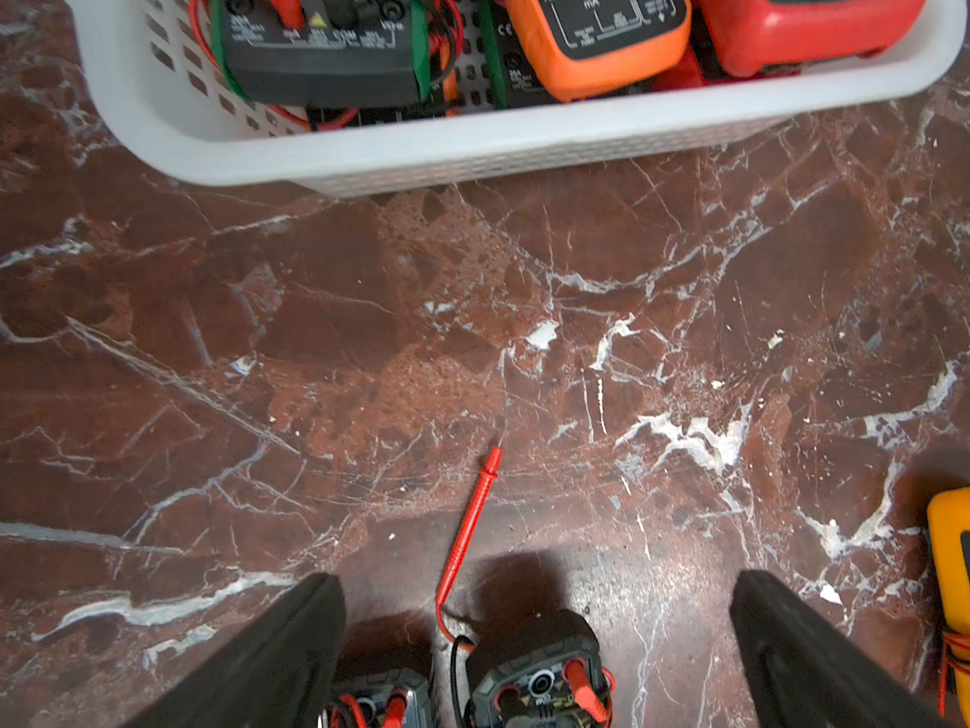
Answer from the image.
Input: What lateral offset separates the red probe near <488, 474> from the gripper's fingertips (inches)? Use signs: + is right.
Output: -1.1
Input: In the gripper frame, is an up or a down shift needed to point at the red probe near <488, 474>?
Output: down
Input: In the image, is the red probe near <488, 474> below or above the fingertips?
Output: above
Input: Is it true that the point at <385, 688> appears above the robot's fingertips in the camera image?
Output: no
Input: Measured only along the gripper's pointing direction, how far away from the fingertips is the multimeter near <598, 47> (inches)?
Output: 6.2
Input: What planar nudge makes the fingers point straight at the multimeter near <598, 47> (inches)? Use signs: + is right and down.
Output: +1.1, -4.8
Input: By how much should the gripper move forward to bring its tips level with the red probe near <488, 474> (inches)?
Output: 4.7
